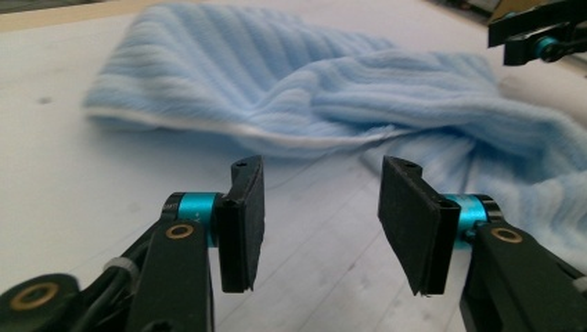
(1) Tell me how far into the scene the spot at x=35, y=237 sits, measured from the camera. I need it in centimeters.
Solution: Somewhere near 12.8 cm.
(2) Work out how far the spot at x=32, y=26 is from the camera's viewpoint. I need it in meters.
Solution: That's 0.233 m.
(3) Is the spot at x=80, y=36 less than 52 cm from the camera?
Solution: yes
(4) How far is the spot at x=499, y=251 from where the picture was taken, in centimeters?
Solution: It's roughly 6.3 cm from the lens.
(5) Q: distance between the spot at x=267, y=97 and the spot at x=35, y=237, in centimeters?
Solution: Roughly 14.1 cm in a straight line.
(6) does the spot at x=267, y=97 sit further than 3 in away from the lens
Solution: yes
